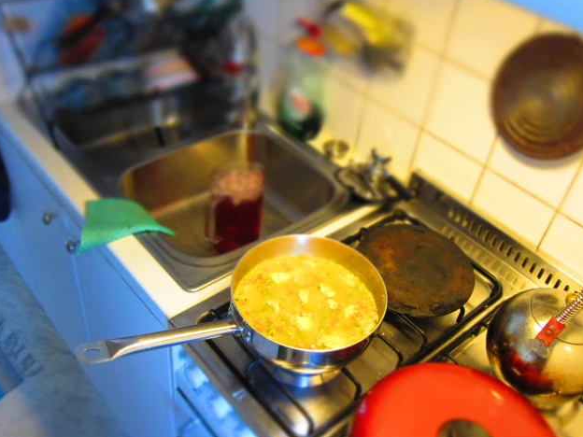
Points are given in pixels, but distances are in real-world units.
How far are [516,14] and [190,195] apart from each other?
0.82 meters

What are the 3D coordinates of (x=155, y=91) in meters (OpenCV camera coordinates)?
(-0.37, -0.34, 1.43)

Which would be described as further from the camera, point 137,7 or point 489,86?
point 137,7

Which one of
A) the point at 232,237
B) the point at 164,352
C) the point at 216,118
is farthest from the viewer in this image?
the point at 216,118

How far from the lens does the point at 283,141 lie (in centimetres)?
133

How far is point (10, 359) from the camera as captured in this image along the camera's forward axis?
0.61 m

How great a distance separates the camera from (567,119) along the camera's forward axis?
0.86 m

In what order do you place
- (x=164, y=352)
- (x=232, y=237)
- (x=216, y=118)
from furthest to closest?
(x=216, y=118)
(x=232, y=237)
(x=164, y=352)

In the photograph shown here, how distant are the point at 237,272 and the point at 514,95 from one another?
0.56 meters

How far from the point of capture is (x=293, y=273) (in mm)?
895

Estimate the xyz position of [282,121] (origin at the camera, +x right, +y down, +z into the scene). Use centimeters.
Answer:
(-2, -25, 136)

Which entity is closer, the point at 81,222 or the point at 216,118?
the point at 81,222

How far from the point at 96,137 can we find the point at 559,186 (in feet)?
3.51

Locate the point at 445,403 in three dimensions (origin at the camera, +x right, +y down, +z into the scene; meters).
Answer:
(0.19, 0.23, 0.67)

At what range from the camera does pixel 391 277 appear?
36.3 inches

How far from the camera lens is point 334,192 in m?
1.17

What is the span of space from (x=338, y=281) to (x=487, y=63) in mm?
465

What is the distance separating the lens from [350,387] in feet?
2.58

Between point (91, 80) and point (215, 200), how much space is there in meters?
0.50

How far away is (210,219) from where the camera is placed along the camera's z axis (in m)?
1.24

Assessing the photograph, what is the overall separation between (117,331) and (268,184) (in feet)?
1.72

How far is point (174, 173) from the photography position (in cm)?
128
